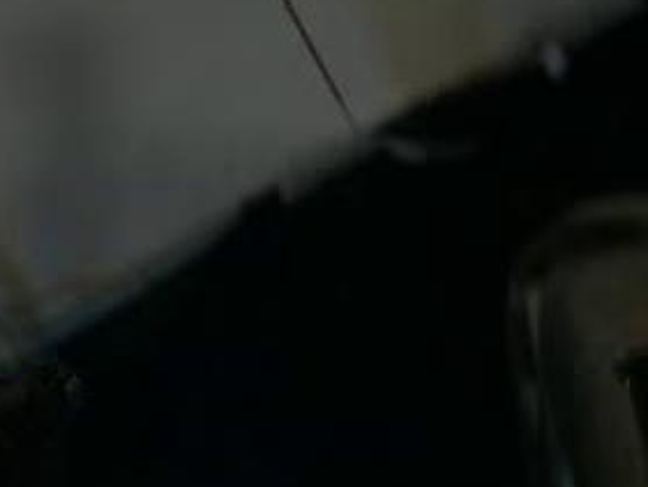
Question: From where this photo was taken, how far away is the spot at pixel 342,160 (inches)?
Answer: 24.6 in

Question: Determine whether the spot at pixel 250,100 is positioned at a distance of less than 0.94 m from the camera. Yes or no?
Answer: Yes

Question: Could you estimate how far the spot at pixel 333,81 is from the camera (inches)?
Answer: 24.5 in

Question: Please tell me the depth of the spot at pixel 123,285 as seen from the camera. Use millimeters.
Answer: 651 mm

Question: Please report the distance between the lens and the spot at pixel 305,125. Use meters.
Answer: 0.627 m

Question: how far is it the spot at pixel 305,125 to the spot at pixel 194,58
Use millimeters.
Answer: 87 mm

